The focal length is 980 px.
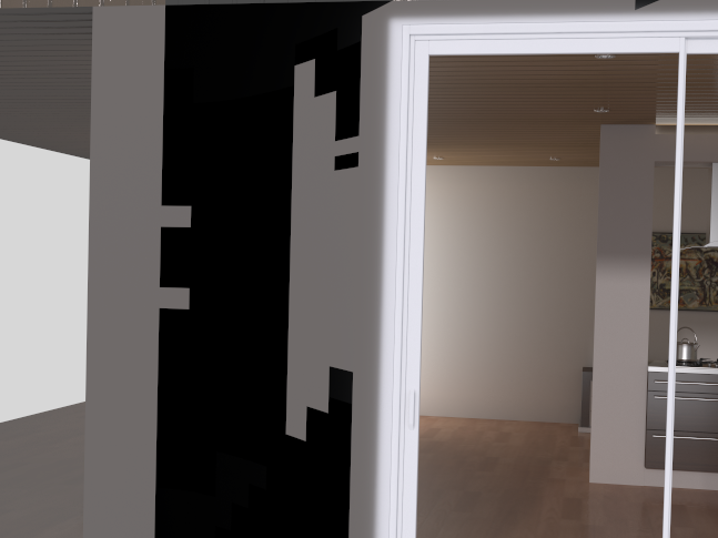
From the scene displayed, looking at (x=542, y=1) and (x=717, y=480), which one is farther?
(x=717, y=480)

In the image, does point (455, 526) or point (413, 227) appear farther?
point (455, 526)

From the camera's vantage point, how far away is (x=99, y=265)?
14.7 feet

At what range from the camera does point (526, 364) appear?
10330mm

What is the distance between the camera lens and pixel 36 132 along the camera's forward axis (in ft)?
29.5

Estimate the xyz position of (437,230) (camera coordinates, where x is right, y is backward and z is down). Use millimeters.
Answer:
(849, -10560, -417)

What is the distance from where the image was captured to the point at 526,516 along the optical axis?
6264 mm

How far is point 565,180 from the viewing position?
10248mm

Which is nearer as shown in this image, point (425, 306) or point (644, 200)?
point (644, 200)

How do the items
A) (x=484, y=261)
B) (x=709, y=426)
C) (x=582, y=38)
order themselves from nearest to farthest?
1. (x=582, y=38)
2. (x=709, y=426)
3. (x=484, y=261)

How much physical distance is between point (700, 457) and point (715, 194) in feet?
6.39

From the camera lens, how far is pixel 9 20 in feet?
15.8

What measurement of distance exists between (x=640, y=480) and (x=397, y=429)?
3.75 meters

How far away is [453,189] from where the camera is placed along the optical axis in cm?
1052

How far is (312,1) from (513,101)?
2.53 meters

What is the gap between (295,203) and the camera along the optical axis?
14.0ft

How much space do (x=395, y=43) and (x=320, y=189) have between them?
27.1 inches

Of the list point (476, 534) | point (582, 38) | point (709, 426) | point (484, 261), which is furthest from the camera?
point (484, 261)

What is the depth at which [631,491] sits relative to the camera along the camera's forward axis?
701 cm

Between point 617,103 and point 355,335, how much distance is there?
311cm

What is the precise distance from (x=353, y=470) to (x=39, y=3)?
2506 mm

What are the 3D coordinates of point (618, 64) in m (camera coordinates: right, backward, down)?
(1.39, -5.22, -1.09)

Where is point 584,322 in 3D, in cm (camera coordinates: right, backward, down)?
(236, -1019, 56)
